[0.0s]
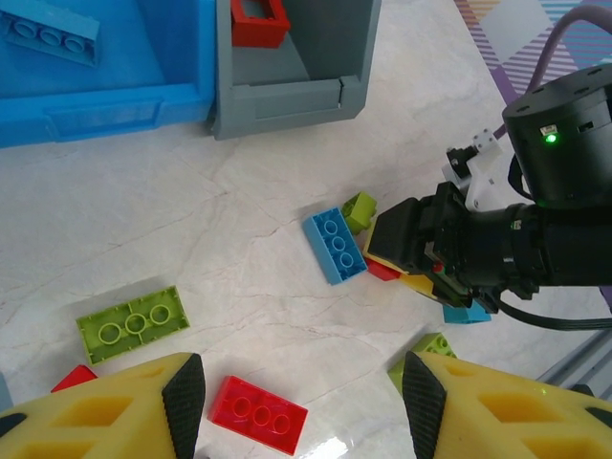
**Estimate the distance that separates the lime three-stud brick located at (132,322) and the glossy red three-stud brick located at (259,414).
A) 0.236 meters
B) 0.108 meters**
B)

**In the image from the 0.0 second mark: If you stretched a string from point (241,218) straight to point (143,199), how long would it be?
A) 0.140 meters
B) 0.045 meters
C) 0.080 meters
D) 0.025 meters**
C)

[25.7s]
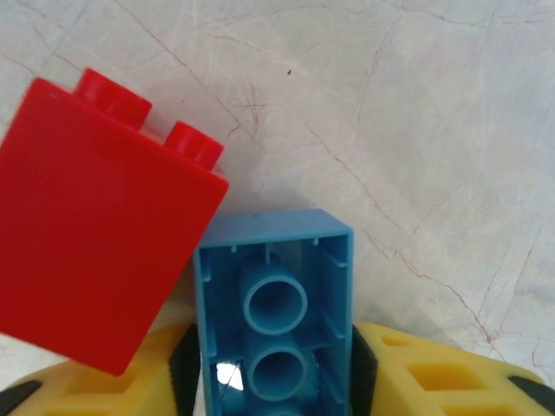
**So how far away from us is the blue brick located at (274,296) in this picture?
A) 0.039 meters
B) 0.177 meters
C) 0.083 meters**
C)

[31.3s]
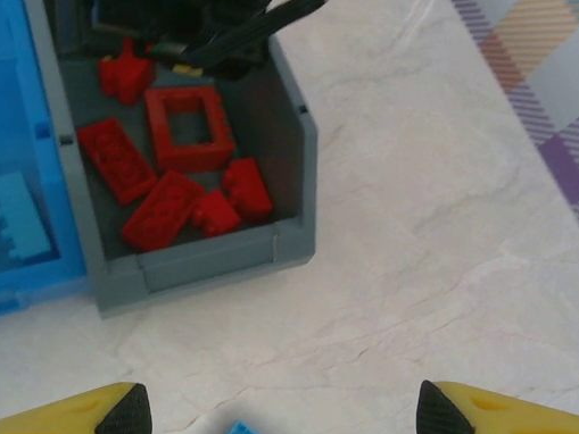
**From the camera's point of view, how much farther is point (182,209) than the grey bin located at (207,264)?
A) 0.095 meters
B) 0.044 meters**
B)

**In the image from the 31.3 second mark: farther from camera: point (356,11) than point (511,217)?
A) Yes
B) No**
A)

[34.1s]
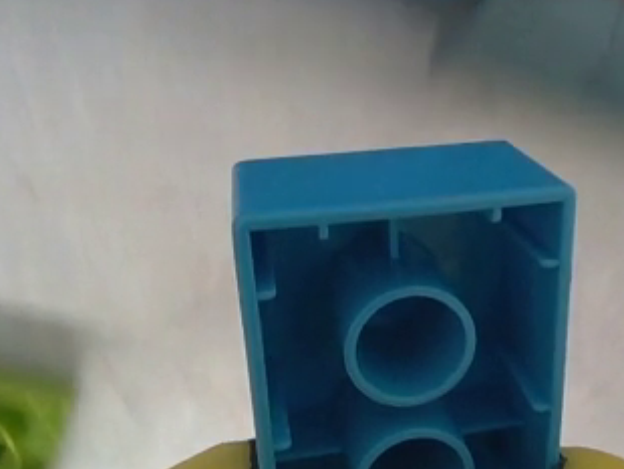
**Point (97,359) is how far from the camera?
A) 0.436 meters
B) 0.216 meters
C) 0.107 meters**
B)

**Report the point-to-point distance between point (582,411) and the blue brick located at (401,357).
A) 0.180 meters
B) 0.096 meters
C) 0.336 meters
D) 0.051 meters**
A)

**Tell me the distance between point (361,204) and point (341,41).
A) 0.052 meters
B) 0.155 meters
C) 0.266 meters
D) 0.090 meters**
B)

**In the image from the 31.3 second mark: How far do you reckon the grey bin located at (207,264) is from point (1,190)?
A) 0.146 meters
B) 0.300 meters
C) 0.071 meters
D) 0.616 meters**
A)

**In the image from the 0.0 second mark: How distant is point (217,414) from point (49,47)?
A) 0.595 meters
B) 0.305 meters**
B)

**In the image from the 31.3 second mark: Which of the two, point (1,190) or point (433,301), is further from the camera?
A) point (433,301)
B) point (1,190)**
A)

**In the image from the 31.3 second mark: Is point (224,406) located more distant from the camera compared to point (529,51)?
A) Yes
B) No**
B)

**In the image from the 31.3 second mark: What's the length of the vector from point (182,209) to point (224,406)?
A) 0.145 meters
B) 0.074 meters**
A)

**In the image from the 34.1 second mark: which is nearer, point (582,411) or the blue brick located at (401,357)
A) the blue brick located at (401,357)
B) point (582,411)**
A)

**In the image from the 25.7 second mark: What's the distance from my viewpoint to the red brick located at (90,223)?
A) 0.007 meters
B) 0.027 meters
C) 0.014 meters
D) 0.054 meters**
D)

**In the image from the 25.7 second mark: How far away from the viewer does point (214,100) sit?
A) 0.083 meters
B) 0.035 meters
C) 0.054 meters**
A)

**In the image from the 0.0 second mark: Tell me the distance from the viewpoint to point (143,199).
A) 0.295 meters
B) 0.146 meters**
A)

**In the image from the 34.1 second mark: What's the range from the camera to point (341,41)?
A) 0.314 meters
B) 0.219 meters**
B)

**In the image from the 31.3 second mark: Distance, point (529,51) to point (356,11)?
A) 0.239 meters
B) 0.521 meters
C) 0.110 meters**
A)

